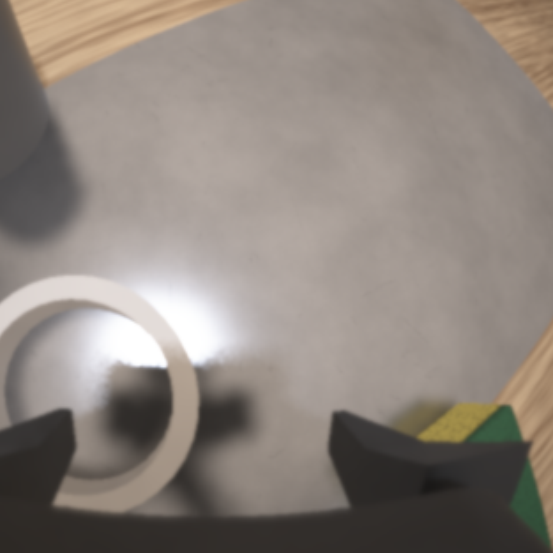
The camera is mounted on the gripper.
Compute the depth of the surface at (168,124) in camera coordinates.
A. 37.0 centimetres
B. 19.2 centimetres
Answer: B.
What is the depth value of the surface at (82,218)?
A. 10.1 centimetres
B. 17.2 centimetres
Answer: B.
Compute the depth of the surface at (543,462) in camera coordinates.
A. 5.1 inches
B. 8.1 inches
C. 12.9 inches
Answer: B.
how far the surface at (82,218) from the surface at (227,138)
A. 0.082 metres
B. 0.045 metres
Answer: A.
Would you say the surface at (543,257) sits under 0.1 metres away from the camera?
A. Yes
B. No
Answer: B.
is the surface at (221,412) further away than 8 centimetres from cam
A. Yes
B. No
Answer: A.
